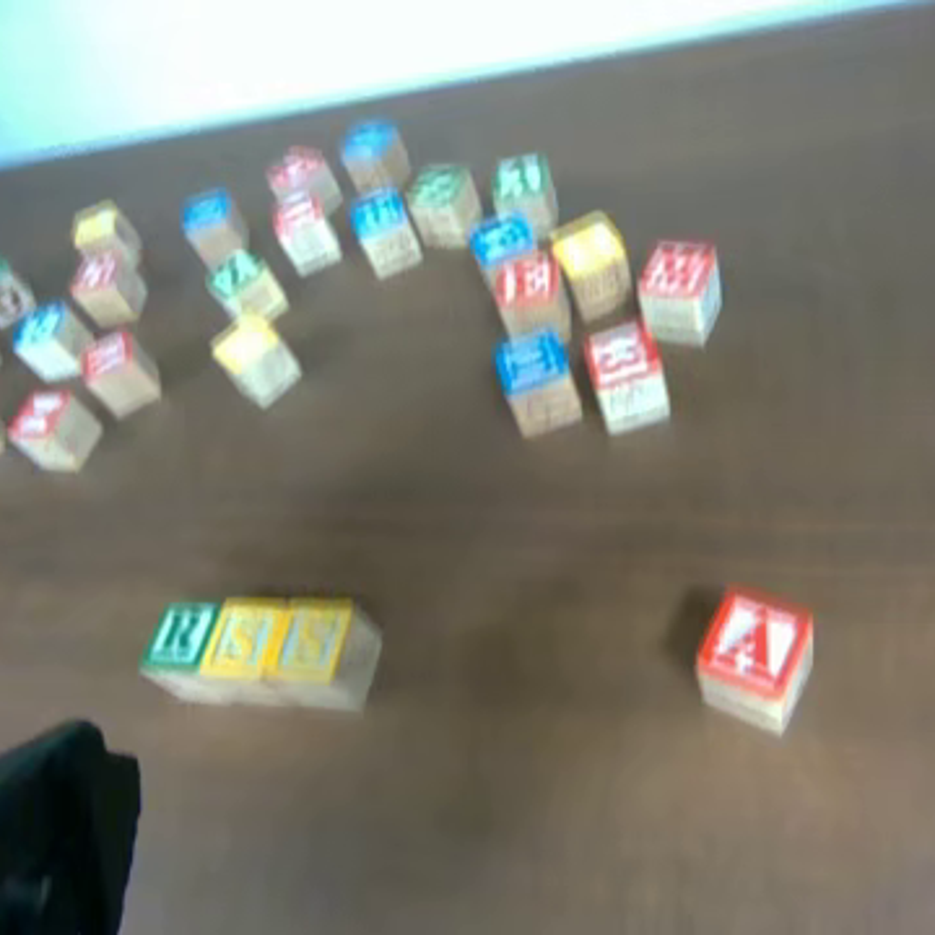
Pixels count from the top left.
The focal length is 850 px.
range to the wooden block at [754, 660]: 11 inches
